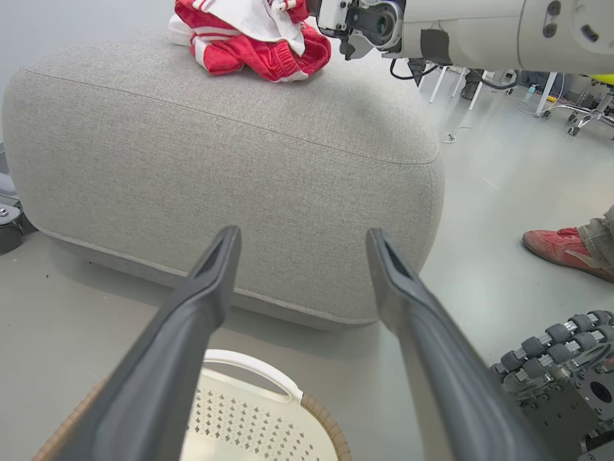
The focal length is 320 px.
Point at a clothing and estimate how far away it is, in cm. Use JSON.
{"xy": [255, 45], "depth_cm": 34.4}
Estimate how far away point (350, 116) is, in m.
0.34
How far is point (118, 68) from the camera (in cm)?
34.2
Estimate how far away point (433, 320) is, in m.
0.07
